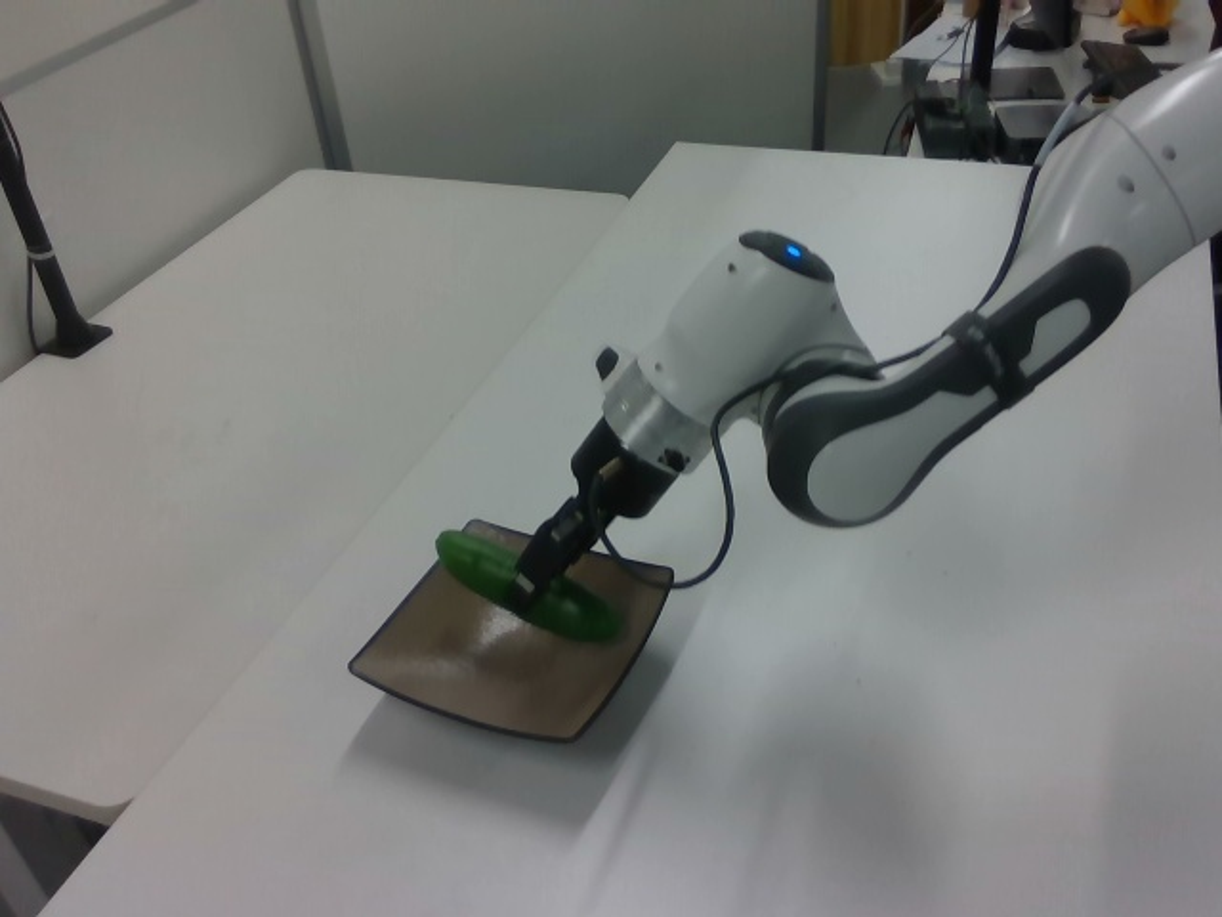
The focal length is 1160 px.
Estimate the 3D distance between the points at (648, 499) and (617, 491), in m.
0.026
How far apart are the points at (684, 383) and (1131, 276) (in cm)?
29.8
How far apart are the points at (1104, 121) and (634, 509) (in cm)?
41.6
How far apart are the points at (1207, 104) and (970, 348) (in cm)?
21.1
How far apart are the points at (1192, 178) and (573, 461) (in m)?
0.458
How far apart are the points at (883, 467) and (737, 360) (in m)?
0.125
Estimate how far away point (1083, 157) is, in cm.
75.7
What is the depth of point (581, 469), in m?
0.873
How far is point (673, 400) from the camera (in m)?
0.820
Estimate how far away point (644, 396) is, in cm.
82.9
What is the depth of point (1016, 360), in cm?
74.0
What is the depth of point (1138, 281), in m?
0.758
